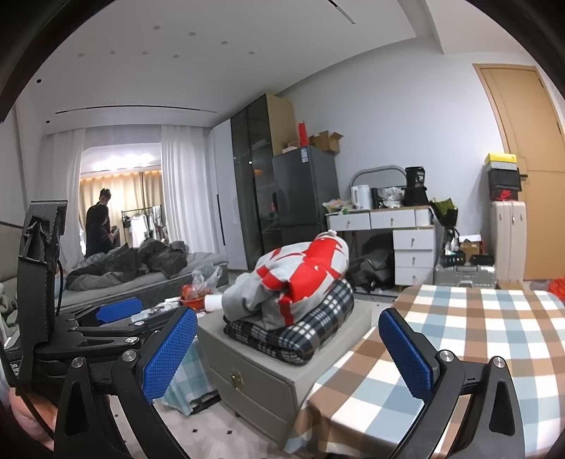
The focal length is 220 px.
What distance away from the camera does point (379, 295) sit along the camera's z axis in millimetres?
1653

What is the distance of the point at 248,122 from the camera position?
2492mm

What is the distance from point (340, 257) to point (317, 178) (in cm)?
170.1

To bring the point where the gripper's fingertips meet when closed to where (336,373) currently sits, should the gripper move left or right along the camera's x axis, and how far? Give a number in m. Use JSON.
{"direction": "right", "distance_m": 0.092}

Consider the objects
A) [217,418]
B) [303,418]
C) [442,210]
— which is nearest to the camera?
[303,418]

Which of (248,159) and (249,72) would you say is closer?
(249,72)

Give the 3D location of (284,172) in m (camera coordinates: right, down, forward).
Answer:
(-0.048, -0.750, 2.144)

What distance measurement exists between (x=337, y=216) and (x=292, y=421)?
1675mm

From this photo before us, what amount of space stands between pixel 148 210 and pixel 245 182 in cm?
252.3

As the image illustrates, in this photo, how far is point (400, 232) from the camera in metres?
1.518

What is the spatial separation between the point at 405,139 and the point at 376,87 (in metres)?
0.702

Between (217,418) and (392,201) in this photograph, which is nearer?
(217,418)

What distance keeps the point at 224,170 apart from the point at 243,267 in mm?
1465

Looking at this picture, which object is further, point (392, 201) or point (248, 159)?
point (248, 159)

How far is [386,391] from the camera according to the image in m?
0.284

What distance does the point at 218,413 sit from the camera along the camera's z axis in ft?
2.114

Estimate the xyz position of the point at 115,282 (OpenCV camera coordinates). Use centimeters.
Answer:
(-120.3, 25.9, 112.4)

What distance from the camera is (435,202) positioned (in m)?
1.420

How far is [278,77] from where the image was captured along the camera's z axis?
206.8cm

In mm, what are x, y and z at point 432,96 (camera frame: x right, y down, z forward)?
(1404, -1460, 1394)

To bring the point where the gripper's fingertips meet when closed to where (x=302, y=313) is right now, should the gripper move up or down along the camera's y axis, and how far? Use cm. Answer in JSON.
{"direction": "down", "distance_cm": 8.1}

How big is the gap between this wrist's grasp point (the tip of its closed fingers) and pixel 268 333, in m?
0.278

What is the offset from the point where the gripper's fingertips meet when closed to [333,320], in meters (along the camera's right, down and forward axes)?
(0.085, 0.107, 0.264)

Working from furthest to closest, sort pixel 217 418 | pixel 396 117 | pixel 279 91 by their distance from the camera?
pixel 279 91 > pixel 396 117 > pixel 217 418

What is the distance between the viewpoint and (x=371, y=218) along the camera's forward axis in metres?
1.662

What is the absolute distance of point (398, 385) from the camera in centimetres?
28.9

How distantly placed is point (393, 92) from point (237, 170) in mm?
2194
